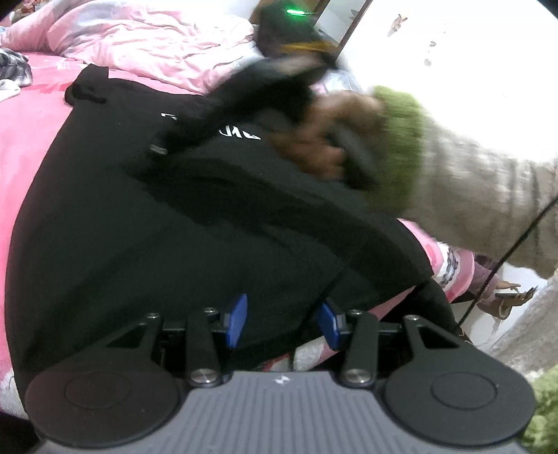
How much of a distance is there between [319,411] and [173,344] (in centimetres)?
6.3

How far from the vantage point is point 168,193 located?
20.7 centimetres

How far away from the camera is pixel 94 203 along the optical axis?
15.4 cm

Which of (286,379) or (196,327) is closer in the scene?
(286,379)

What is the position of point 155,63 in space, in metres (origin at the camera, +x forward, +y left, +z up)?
(0.517, 0.342, 0.463)

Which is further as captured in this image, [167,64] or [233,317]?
[167,64]

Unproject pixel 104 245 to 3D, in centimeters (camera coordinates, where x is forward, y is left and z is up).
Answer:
(13.5, 11.3, -0.6)

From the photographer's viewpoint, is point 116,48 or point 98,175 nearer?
point 98,175

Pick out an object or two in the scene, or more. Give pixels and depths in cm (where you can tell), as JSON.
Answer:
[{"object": "bed", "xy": [31, 139]}, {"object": "crumpled duvet", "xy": [146, 45], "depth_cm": 52.1}, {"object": "black T-shirt", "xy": [181, 223], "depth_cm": 18.7}]

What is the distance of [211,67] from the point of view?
22.67 inches

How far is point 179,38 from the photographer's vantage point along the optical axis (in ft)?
1.934

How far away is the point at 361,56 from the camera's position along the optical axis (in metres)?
1.634

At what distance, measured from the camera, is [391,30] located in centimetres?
139.0

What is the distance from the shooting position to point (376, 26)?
1483 mm

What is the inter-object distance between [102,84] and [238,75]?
13.28 inches

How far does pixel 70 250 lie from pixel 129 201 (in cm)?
6.9

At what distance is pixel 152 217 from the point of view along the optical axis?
17.6cm

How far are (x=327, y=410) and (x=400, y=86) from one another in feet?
6.331
